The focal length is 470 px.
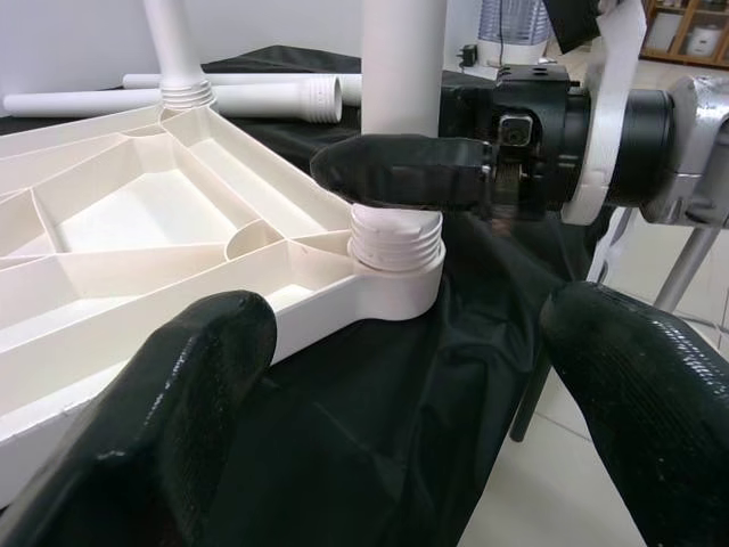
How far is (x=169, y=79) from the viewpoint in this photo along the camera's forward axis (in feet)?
1.287

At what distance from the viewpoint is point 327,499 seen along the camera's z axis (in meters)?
0.174

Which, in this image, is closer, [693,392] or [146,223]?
[693,392]

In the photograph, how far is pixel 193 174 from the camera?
1.141 ft

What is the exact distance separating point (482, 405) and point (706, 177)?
123 millimetres

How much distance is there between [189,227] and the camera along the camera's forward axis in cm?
30.6

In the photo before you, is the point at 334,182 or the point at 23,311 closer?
the point at 334,182

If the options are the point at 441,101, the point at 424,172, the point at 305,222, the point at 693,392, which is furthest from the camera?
the point at 305,222

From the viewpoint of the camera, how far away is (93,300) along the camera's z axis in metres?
0.242

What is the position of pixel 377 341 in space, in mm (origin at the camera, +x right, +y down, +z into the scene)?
(4, 34, 232)

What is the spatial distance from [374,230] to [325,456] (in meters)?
0.098

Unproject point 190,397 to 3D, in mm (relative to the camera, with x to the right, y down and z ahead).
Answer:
(-25, 17, 64)

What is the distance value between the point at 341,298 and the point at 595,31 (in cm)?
14.6

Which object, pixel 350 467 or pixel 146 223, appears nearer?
pixel 350 467

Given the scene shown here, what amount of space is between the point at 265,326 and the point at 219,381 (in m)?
0.023

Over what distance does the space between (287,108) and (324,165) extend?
295 mm

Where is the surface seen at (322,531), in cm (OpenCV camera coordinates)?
(-1.7, 9.3, 16.6)

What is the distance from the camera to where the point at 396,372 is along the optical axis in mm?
218

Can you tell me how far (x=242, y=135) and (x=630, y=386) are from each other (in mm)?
342

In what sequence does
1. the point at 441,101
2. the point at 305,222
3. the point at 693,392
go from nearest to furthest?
the point at 693,392 → the point at 441,101 → the point at 305,222

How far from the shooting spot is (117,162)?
0.343 metres

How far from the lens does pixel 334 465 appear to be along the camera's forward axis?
0.184m

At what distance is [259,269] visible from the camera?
0.238 meters
